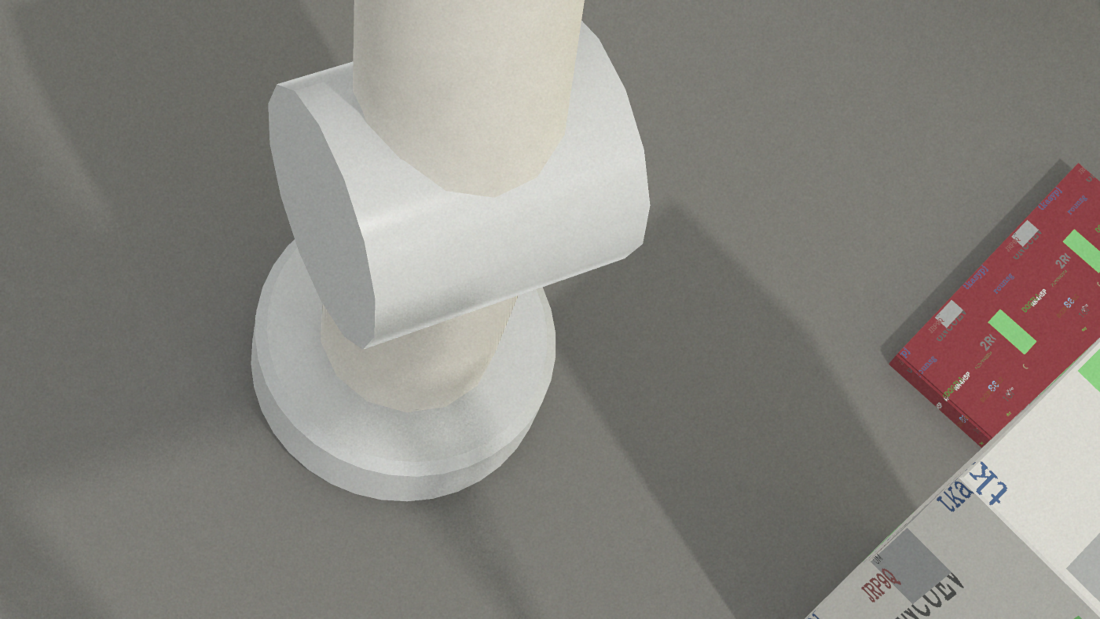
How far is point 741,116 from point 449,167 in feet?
0.954

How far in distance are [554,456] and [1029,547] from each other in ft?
0.792

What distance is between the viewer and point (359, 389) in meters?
0.727

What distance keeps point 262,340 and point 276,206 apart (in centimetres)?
7.9

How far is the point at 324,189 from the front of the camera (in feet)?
1.989

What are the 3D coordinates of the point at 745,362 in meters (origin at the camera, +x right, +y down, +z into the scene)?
(0.077, 0.021, 0.804)

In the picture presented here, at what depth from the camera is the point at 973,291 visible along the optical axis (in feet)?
2.708

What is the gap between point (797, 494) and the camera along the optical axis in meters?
0.785

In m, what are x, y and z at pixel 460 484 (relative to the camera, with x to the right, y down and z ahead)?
(-0.033, 0.064, 0.748)

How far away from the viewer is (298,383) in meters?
0.728

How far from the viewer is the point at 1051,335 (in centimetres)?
82.4

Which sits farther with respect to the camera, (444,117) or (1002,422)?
(1002,422)

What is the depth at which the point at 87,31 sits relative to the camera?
2.662ft

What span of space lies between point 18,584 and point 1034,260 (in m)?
0.420

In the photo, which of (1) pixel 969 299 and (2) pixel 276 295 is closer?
(2) pixel 276 295

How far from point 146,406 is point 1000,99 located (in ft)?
1.269

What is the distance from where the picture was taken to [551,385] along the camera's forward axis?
78.5 cm

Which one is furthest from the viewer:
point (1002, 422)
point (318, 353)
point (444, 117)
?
point (1002, 422)

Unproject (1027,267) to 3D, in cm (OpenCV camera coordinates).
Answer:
(19.5, -1.7, 83.5)

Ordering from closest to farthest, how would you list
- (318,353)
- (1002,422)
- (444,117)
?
(444,117), (318,353), (1002,422)

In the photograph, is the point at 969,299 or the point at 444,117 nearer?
the point at 444,117

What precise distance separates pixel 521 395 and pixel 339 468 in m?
0.071

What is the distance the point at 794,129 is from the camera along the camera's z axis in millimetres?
854
